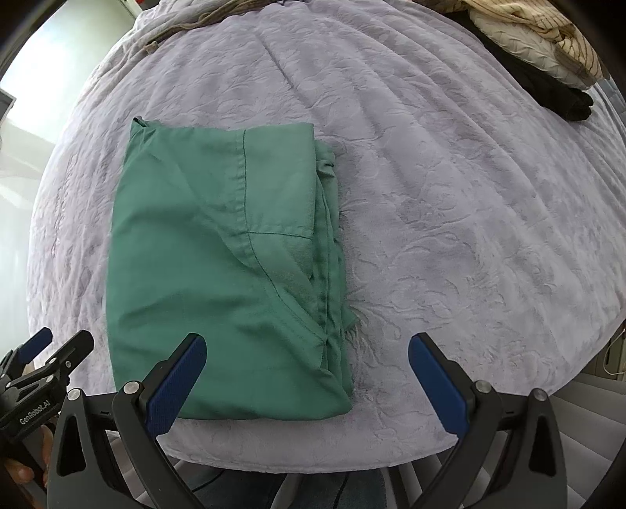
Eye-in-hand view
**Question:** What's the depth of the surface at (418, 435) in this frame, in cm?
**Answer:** Around 17.1 cm

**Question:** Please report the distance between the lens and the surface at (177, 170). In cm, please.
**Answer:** Around 21.6 cm

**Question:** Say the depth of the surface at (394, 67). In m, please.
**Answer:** Around 0.250 m

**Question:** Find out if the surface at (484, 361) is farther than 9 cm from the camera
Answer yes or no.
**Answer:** Yes

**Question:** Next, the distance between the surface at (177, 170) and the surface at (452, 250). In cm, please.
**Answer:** Around 29.2 cm

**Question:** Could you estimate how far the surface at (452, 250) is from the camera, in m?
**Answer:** Around 0.202 m

